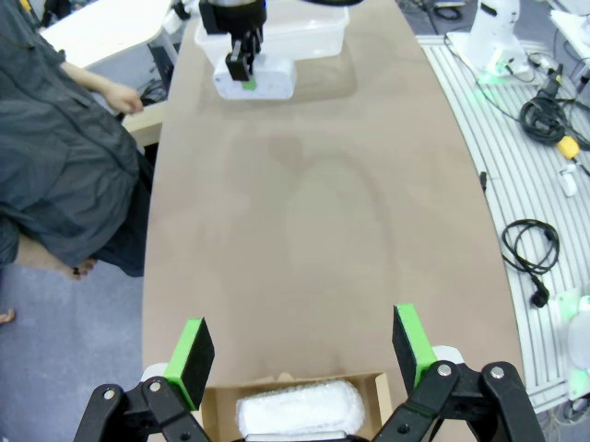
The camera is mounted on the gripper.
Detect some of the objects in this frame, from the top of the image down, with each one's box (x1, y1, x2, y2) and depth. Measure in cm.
1. white table: [41, 0, 176, 68], 91.2 cm
2. coiled black cable: [519, 97, 567, 145], 69.9 cm
3. coiled black cable: [501, 219, 560, 308], 53.4 cm
4. brown cardboard box: [195, 373, 393, 442], 43.5 cm
5. white bubble wrap package: [237, 380, 365, 437], 34.8 cm

